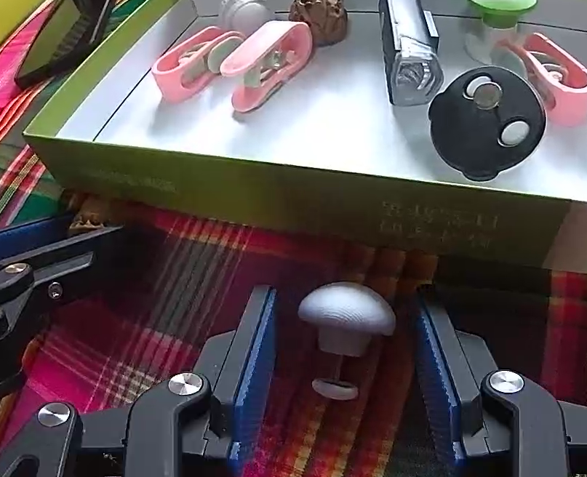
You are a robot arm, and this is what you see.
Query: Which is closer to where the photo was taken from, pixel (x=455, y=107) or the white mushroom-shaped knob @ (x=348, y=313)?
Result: The white mushroom-shaped knob @ (x=348, y=313).
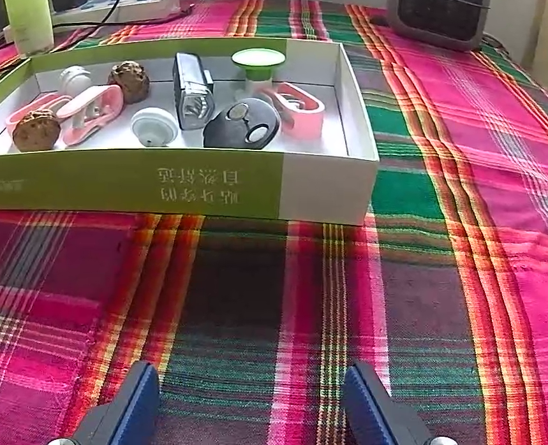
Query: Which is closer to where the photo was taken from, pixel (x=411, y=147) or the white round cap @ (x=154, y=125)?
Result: The white round cap @ (x=154, y=125).
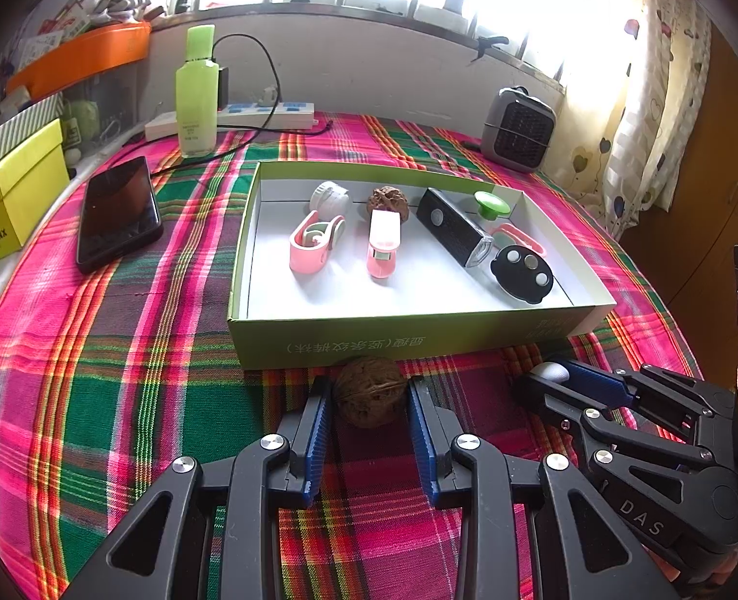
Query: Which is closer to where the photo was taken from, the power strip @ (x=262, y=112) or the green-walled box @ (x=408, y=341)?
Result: The green-walled box.
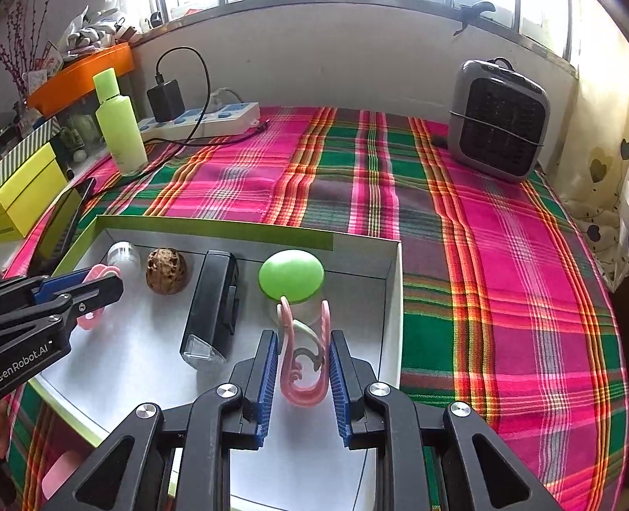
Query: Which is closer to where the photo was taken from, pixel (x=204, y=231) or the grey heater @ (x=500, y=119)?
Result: Pixel (x=204, y=231).
